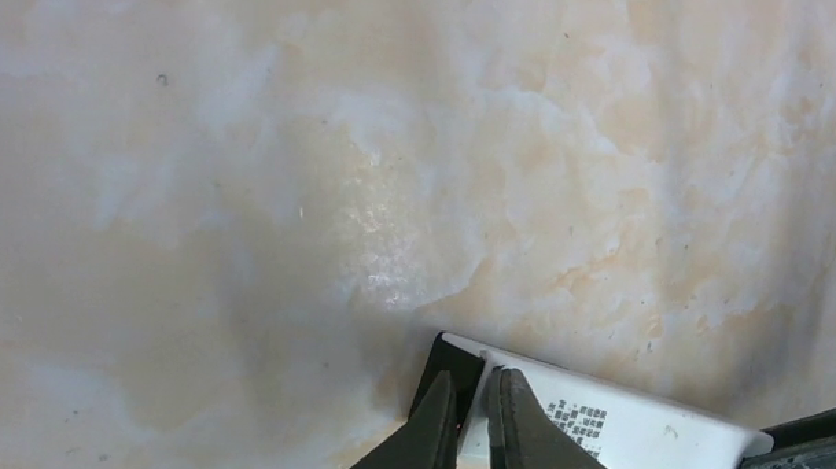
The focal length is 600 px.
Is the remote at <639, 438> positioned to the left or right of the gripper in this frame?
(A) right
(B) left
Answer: A
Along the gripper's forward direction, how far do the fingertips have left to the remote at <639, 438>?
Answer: 0.7 centimeters
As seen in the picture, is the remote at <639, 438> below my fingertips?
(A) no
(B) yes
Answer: B
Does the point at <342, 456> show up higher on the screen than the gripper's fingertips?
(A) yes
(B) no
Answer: B
